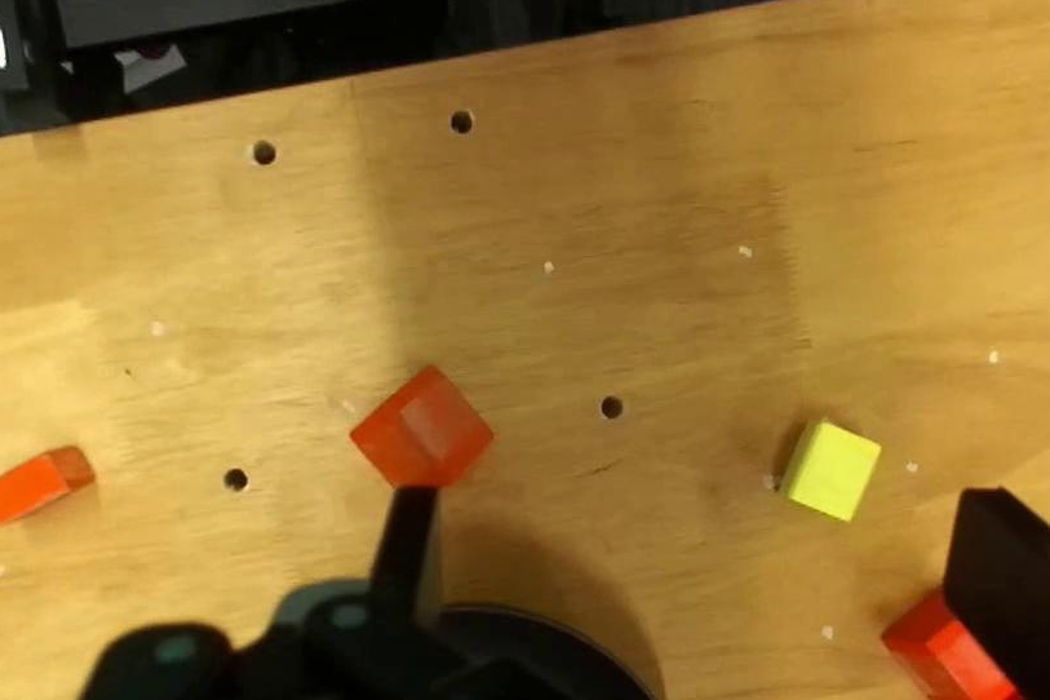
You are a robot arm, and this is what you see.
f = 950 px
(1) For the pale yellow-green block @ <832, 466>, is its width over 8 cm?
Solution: no
